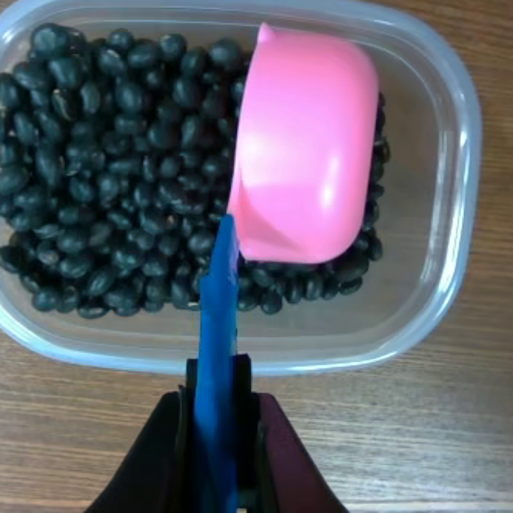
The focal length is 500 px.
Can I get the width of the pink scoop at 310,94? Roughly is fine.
Approx. 4 cm.

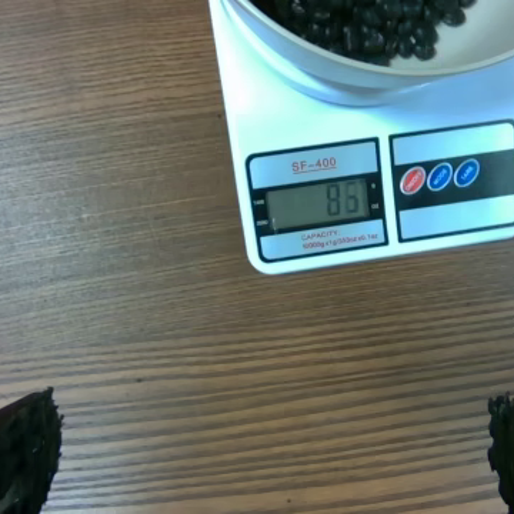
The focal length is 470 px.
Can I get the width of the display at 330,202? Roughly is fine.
Approx. 2 cm.

